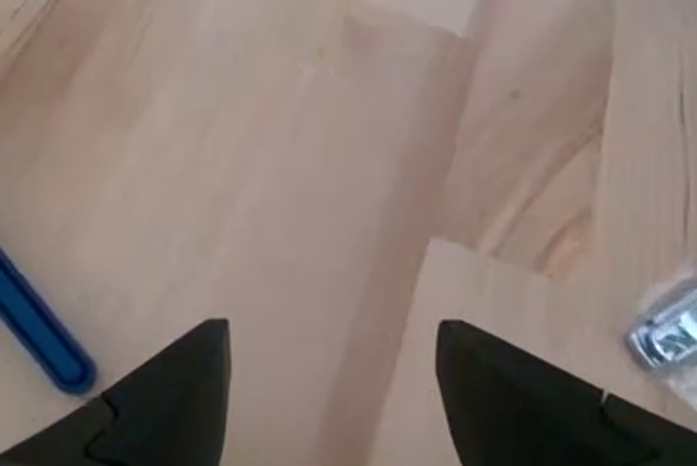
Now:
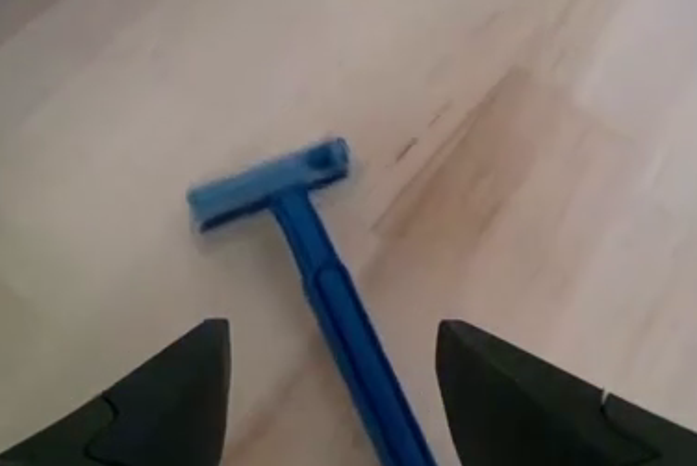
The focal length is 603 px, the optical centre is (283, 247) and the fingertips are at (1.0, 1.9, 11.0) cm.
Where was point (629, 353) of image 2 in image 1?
[193, 154]
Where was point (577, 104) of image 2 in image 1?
out of view
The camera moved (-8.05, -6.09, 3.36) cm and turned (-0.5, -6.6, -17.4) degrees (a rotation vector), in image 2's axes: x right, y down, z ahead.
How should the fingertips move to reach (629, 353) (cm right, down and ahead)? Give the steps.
Match in image 1: (193, 154)
Lens distortion: small
With the camera's turn undone = (193, 154) rotated by (0.5, 6.6, 17.4) degrees = (294, 137)
Shift in x = 294 - 629 = -335 px
Pixels from centre = 294 - 283 = 11 px
Depth = (focal length * move right - pixels from centre * move ahead) / shift = (603 * (-8.05) - 11 * 3.36) / (-335) = (-4854.15 - 36.96) / (-335) = -4891.11 / (-335) = 14.6 cm
Right of the camera = (x - centre x) * depth / focal length = (629 - 283) * 14.6 / 603 = 8.4 cm
Down from the camera = (y - centre y) * depth / focal length = (353 - 247) * 14.6 / 603 = 2.6 cm
From the fingertips = (right, down, depth) - fingertips = (8.4, 2.6, 14.6) - (1.0, 1.9, 11.0) = (7.4, 0.7, 3.6) cm
Between the fingers? no
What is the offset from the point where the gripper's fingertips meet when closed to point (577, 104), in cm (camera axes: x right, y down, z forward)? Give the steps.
Match in image 1: out of view, so can't triangulate
Depth by eye: about 17.3 cm
Right of the camera = (x - centre x) * depth / focal length = (577 - 283) * 17.3 / 603 = 8.4 cm
Down from the camera = (y - centre y) * depth / focal length = (104 - 247) * 17.3 / 603 = -4.1 cm
From the fingertips = (right, down, depth) - fingertips = (8.4, -4.1, 17.3) - (1.0, 1.9, 11.0) = (7.4, -6.0, 6.3) cm
Between the fingers? no
